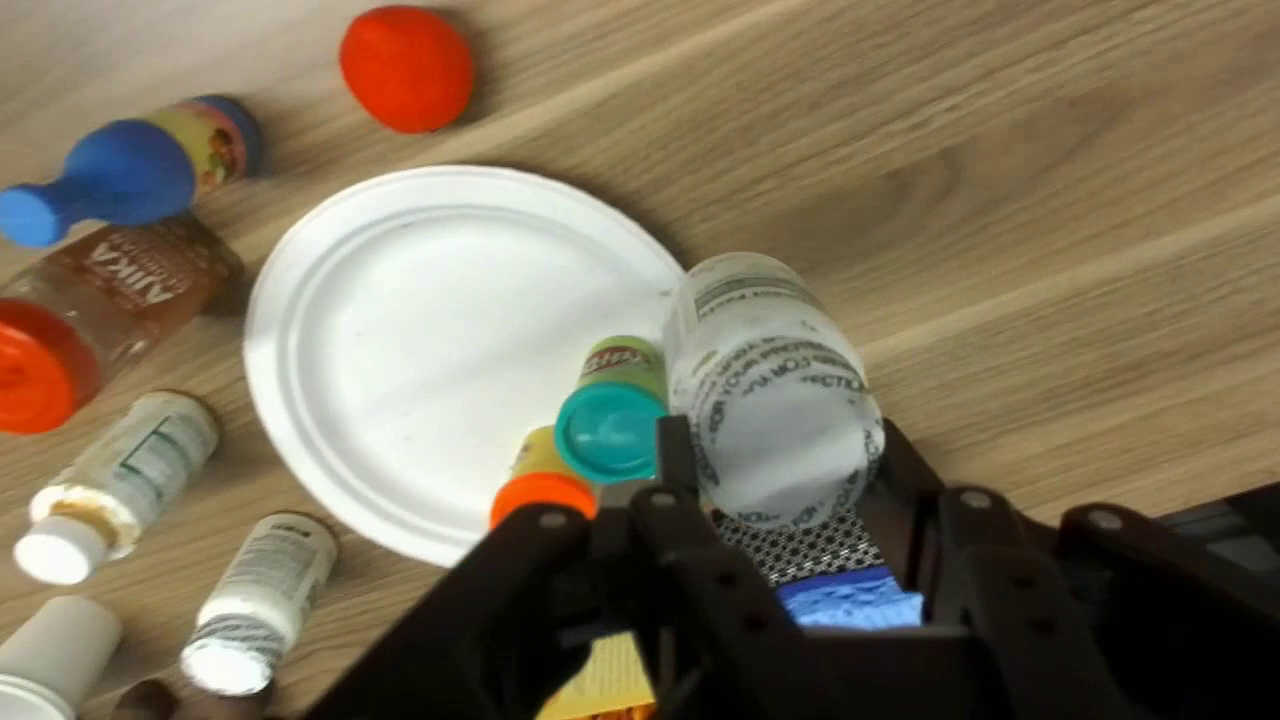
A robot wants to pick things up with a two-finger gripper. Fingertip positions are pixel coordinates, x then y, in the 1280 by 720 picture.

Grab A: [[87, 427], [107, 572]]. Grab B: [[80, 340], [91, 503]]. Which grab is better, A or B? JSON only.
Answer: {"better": "A", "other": "finger_hits_object"}

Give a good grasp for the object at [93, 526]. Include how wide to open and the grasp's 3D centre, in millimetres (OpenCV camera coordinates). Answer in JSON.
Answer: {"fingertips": [[89, 438], [118, 566]], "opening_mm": 71, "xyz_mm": [-229, 60, 311]}

